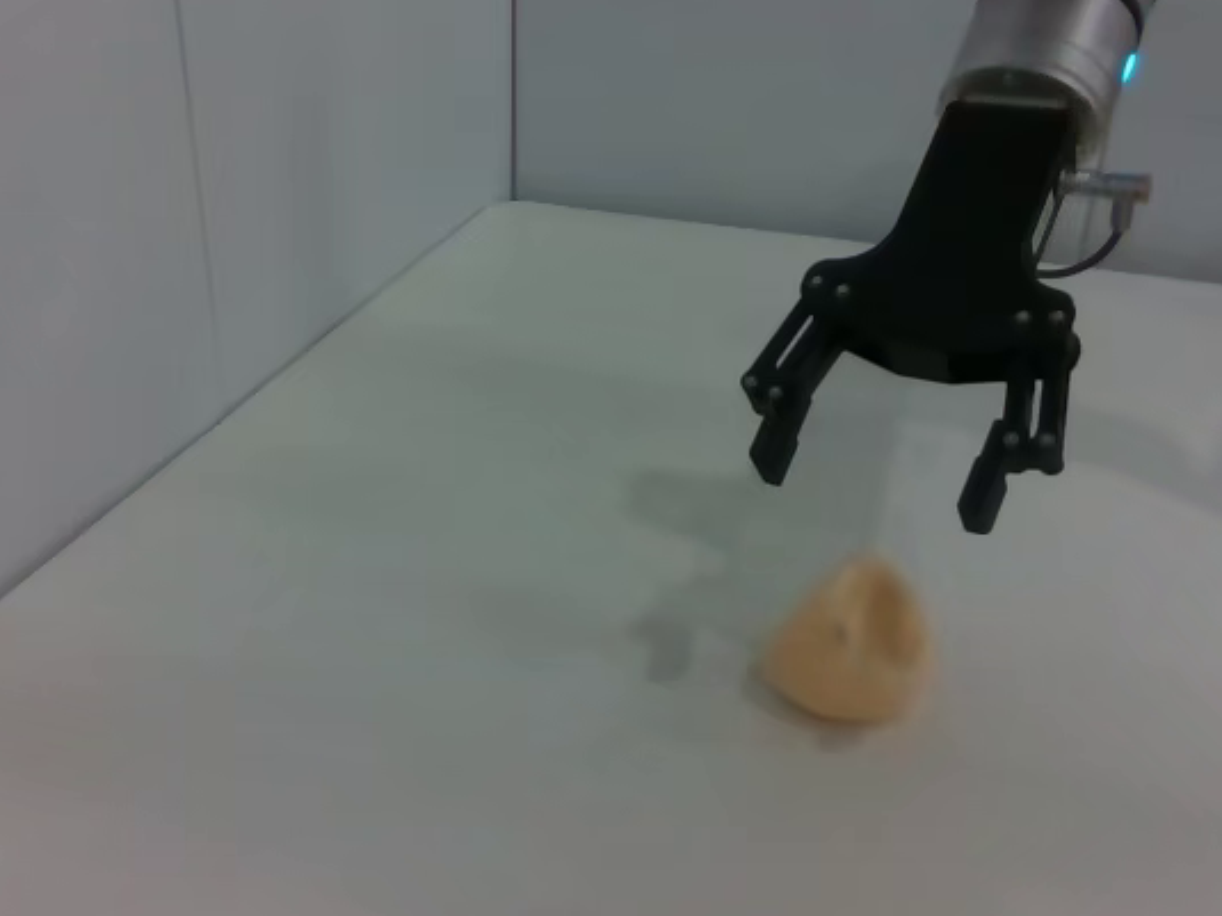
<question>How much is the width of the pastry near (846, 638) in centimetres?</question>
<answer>5.1 centimeters</answer>
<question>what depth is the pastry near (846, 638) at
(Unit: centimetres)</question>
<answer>47.9 centimeters</answer>
